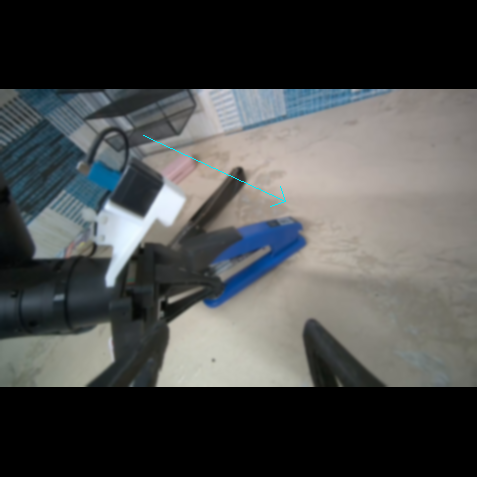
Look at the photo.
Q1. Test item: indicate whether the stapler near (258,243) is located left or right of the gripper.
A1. right

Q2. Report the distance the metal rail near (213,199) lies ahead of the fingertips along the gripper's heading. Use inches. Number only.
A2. 10.0

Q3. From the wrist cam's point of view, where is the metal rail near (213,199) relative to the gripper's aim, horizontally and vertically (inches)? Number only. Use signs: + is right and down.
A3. (-1.6, -0.1)

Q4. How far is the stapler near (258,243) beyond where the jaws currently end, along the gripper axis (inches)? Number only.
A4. 4.2

